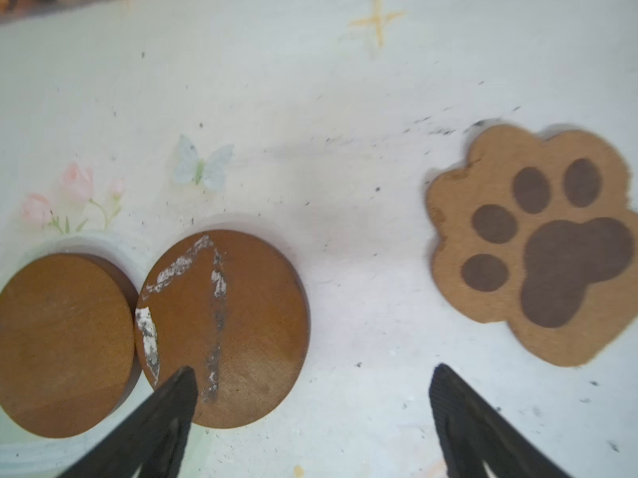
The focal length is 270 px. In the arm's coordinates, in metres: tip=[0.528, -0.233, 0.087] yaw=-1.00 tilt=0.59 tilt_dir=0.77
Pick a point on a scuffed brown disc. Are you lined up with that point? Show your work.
Scuffed brown disc: pixel (223, 327)
Spot straight below the gripper: (327, 334)
Error right in the picture ≈ -0.061 m
Error up in the picture ≈ 0.005 m
Picture right, in the arm's axes = (cos(yaw), sin(yaw)) = (cos(-1.00), sin(-1.00)) = (0.540, -0.841)
Picture up, in the arm's axes = (-sin(yaw), cos(yaw)) = (0.841, 0.540)
Move = error right × picture right + error up × picture up = -0.061 × (0.540, -0.841) + 0.005 × (0.841, 0.540) = (-0.029, 0.054) m
New position = tip + move = (0.528, -0.233) + (-0.029, 0.054) = (0.499, -0.179) m
Distance to move = √((-0.029)² + 0.054²) = 0.061 m
Lined up (within 0.02 m)? 0.061 ≥ 0.02, so no
